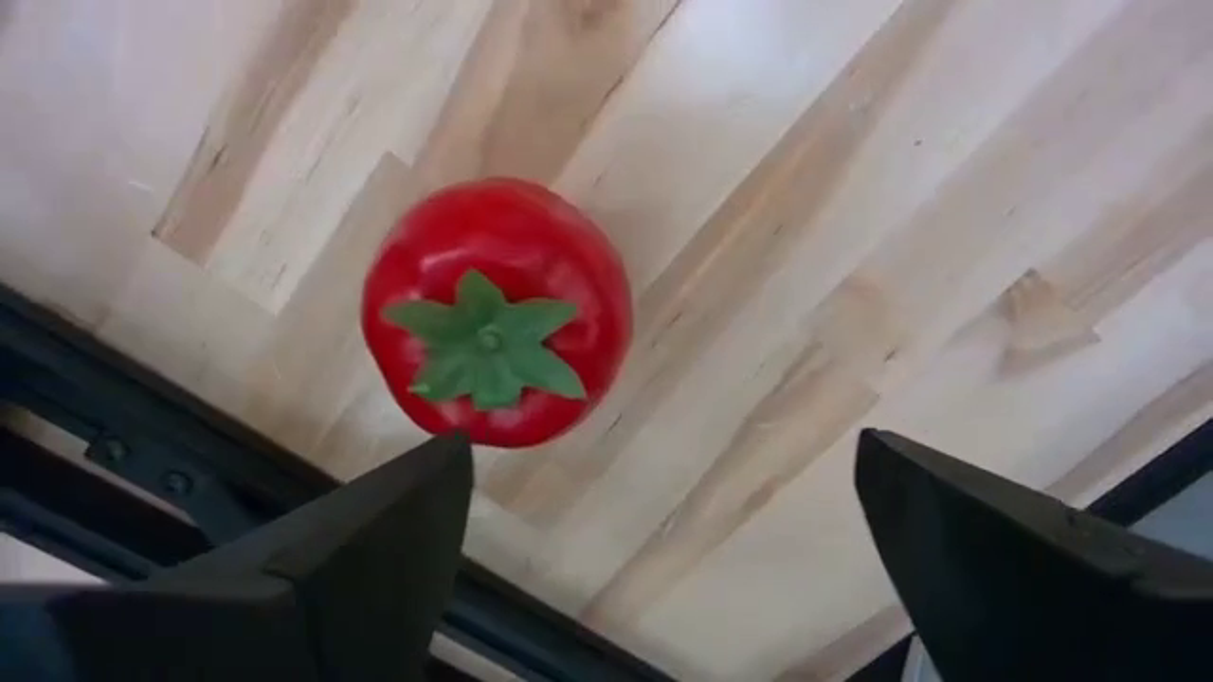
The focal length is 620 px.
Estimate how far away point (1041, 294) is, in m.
0.199
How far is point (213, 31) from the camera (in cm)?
16.7
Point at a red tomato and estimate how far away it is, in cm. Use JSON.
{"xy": [495, 292], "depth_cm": 13.3}
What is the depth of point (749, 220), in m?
0.189
